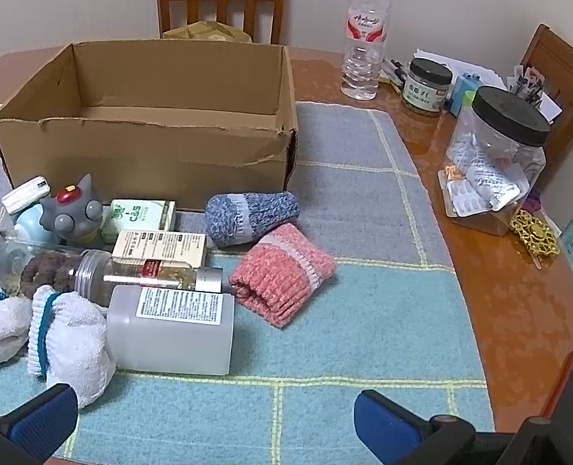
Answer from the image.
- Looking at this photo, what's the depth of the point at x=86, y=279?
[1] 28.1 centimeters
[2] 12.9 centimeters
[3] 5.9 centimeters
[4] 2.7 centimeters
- 1
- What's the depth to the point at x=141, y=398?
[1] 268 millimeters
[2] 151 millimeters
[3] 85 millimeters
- 1
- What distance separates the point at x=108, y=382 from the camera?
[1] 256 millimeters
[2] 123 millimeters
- 1
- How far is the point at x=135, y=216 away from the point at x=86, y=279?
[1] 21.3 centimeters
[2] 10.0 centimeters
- 2
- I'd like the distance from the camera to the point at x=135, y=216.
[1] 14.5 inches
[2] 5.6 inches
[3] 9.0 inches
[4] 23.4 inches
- 1
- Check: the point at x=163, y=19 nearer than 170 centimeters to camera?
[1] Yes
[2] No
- 1
